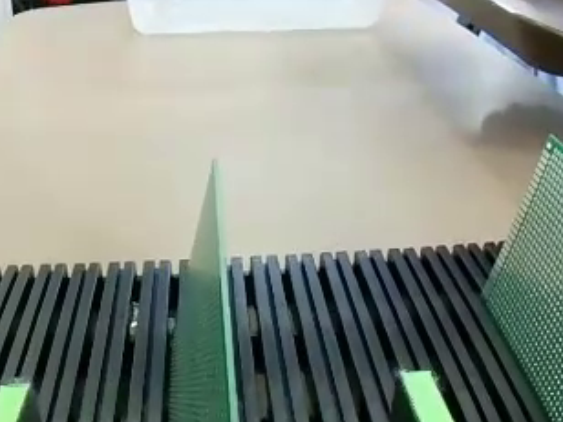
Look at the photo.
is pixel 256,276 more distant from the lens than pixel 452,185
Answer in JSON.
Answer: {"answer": false}
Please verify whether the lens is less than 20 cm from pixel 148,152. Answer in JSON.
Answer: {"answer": false}
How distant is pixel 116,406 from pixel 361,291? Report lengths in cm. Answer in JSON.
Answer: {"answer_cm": 11.8}
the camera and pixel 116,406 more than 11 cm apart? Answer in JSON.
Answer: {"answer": true}
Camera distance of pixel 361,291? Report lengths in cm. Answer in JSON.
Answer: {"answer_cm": 28.0}
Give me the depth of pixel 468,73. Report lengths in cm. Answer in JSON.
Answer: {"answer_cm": 61.5}
